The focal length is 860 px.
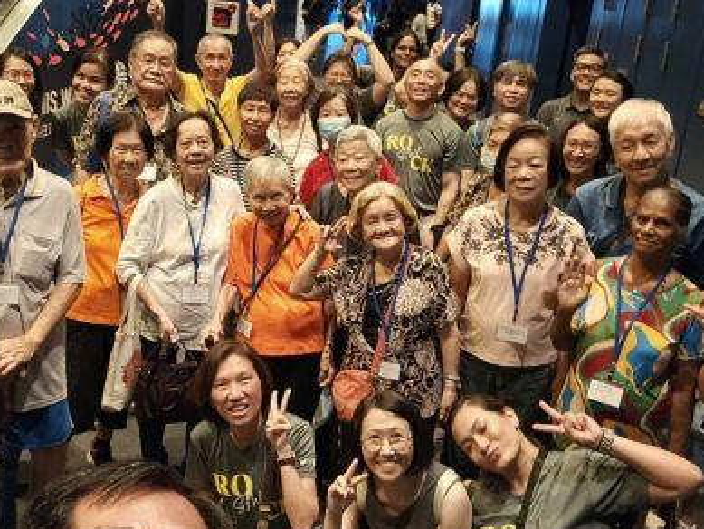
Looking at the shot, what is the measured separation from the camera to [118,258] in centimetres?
368

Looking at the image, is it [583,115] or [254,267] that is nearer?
[254,267]

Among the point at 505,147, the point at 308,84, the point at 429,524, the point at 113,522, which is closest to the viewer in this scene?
the point at 113,522

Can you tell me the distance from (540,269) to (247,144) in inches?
68.3

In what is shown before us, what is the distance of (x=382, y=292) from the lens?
337 cm

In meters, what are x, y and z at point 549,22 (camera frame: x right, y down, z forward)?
(2.30, -2.83, 10.32)

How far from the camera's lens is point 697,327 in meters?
3.05

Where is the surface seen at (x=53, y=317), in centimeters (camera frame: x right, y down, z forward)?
(-102, 18, 288)

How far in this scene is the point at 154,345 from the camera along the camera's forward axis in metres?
3.60

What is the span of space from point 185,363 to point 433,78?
222cm

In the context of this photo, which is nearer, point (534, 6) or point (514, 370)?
point (514, 370)

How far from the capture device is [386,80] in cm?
608

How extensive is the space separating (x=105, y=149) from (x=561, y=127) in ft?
9.40

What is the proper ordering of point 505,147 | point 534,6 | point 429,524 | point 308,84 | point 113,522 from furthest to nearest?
point 534,6 → point 308,84 → point 505,147 → point 429,524 → point 113,522

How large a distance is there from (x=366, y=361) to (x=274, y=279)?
53 centimetres

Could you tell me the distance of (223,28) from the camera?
828 centimetres

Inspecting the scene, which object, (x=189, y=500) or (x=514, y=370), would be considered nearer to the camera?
(x=189, y=500)

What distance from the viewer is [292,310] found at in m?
3.57

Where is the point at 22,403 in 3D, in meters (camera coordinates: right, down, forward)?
(-1.16, 0.49, 2.95)

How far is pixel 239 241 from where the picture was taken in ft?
11.9

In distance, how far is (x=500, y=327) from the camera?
3.47 m

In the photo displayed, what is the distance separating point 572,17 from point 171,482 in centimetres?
1009

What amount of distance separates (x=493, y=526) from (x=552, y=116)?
3646mm
